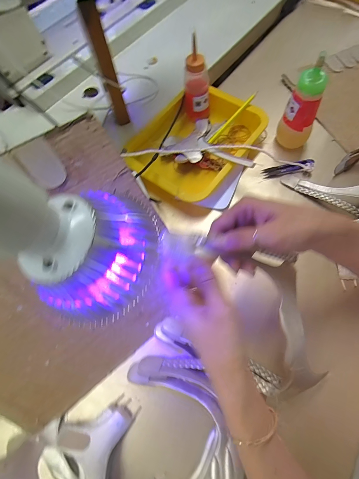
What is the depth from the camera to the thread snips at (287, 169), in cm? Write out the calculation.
Opposite edges: (261, 173), (314, 165)
Real span across the view ≈ 10.5 cm
Apparent span = √((314 - 261)² + (173 - 165)²) = 54 px
Focal length ≈ 240 px
Distance = focal length × real span / apparent span = 240 × 10.5 / 54 = 46.7 cm
